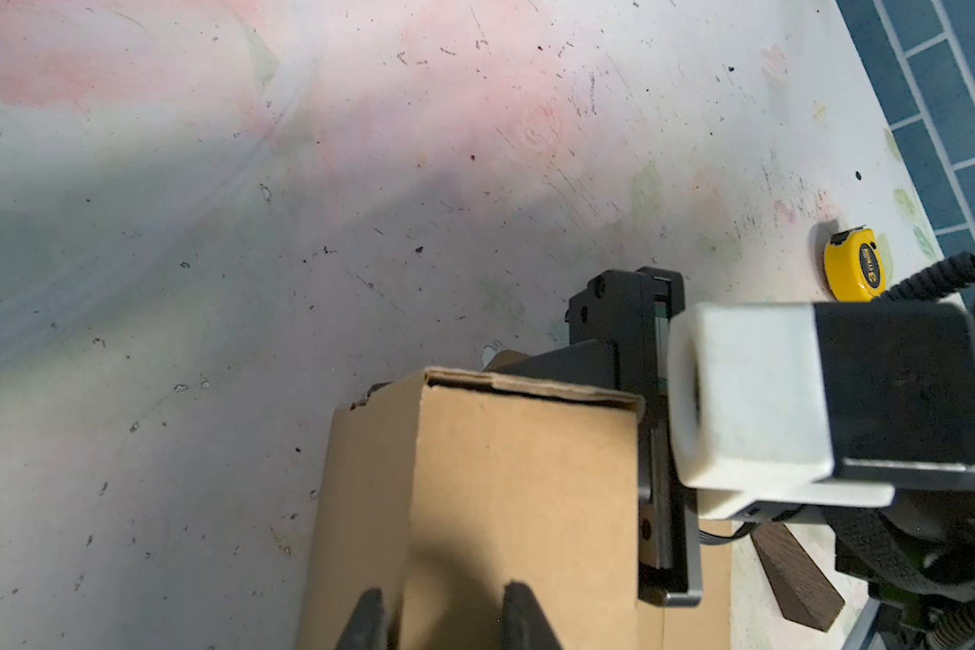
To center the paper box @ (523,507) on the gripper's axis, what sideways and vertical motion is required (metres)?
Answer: 0.018 m to the right, then 0.005 m up.
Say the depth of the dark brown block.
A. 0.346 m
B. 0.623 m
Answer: A
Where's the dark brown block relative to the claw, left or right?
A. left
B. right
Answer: B
